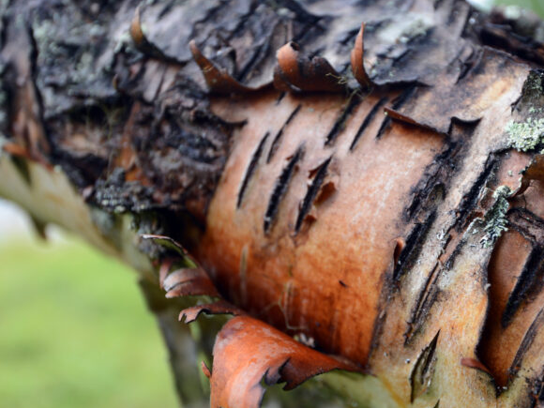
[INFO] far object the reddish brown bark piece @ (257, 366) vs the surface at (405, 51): The surface at (405, 51).
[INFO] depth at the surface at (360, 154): 27.1 cm.
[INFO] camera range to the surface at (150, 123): 31.3 cm.
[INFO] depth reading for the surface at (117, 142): 32.4 cm.
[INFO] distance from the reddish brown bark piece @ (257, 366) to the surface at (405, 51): 12.6 cm.
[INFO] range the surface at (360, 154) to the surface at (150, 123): 9.6 cm.
